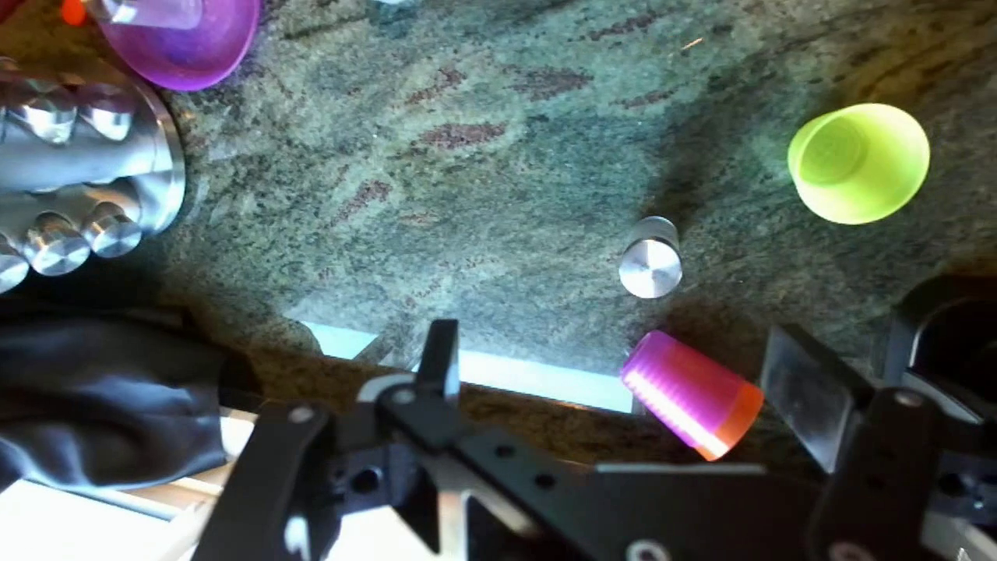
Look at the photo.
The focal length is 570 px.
How much distance separates the camera from the metal lid at pixel (652,263)?
Answer:
about 0.419 m
Not the length, the width: how wide is the metal lid at pixel (652,263)?
Answer:
about 0.044 m
